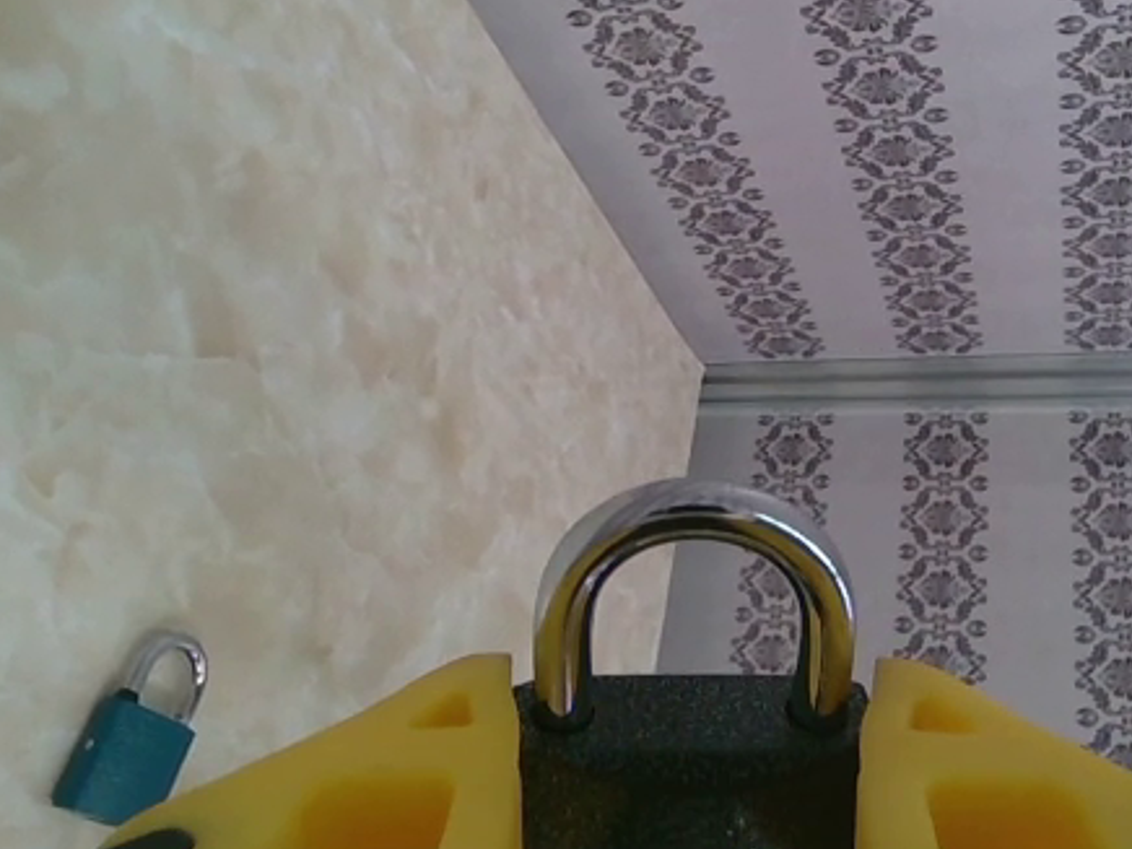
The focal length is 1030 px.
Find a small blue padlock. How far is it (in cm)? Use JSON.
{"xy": [120, 769], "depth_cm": 32.5}
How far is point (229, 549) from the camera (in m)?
0.387
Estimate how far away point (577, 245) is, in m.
0.678
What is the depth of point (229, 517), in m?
0.387
